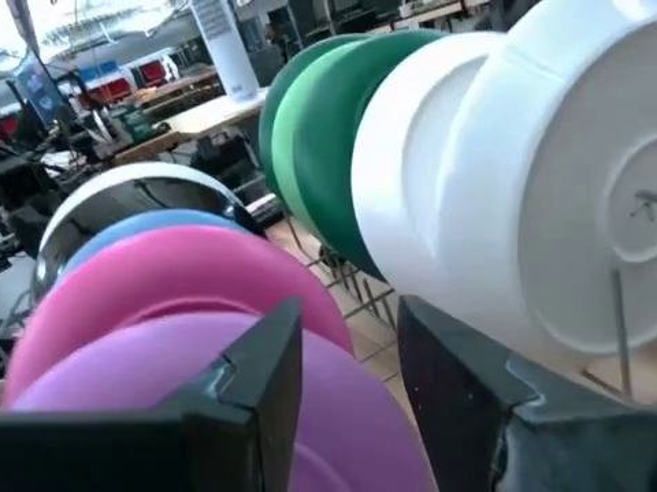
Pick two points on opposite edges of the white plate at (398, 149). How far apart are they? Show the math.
Real size ~ 15.4 cm
Opposite edges: (384, 275), (442, 39)
Apparent size = sqrt((442 - 384)**2 + (275 - 39)**2) = 243 px
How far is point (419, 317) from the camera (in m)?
0.090
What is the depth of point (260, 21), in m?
3.926
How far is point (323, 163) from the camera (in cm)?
34.7
